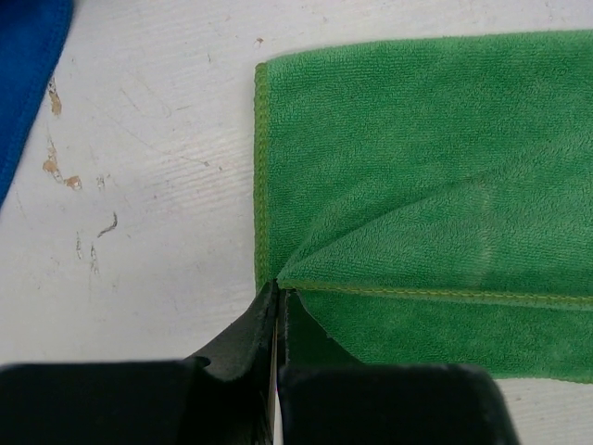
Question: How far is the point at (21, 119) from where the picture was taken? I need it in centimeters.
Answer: The estimated depth of the point at (21, 119) from the camera is 17.4 centimeters.

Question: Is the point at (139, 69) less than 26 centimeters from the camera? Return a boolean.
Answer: true

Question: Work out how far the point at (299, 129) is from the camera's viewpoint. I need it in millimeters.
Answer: The camera is separated from the point at (299, 129) by 165 millimeters.

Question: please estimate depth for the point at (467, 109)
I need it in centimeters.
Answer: The point at (467, 109) is at a depth of 15.7 centimeters.

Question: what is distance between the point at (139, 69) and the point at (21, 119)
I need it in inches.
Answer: In the real scene, the point at (139, 69) and the point at (21, 119) are separated by 2.5 inches, point to point.

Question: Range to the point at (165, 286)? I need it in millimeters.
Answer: The range from the camera to the point at (165, 286) is 185 millimeters.

